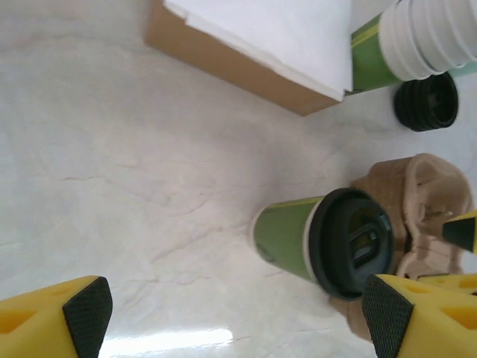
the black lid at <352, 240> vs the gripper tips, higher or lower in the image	Higher
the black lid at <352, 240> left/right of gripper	Right
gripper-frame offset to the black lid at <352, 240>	Right 0.086 m; down 0.061 m; forward 0.104 m
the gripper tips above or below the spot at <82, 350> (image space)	Above
